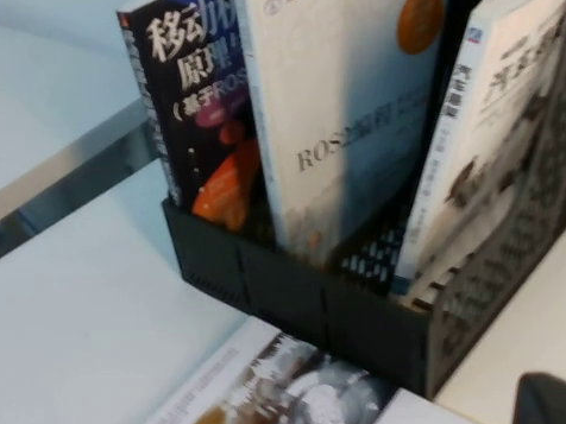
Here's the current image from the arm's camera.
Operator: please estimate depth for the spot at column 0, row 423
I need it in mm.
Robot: 541
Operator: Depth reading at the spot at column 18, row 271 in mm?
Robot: 676
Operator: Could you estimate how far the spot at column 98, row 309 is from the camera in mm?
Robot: 621
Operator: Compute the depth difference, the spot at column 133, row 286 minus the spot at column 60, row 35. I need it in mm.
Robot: -428
